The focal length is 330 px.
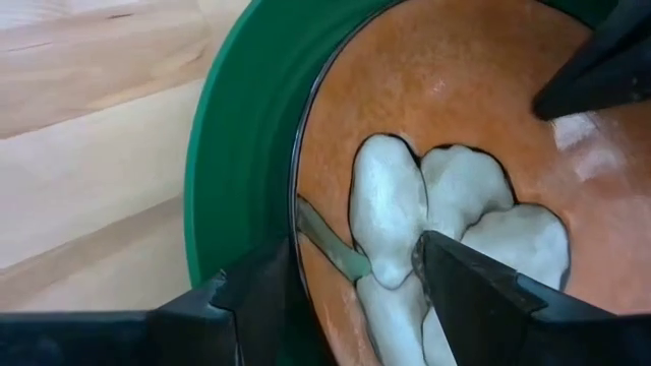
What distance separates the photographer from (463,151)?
159mm

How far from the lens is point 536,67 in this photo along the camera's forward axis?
0.167 metres

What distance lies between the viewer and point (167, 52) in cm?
13.8

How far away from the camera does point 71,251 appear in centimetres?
11.3

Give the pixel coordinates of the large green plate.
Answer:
(239,153)

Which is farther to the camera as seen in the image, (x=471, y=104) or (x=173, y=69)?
(x=471, y=104)

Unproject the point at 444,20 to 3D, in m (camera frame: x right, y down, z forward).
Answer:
(0.054, -0.077, 0.153)

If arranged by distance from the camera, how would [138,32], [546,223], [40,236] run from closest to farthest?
[40,236], [138,32], [546,223]

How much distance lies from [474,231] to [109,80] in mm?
165

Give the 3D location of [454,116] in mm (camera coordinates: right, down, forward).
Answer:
(62, -34, 162)

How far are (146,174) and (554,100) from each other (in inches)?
7.41

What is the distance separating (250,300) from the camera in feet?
0.211

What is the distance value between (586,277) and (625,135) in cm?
7.4

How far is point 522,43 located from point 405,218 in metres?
0.111

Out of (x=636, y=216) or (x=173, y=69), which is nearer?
(x=173, y=69)

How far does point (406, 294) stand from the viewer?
129 millimetres

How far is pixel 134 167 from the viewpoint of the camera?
4.89 inches

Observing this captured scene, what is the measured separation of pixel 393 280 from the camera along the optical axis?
0.425 feet
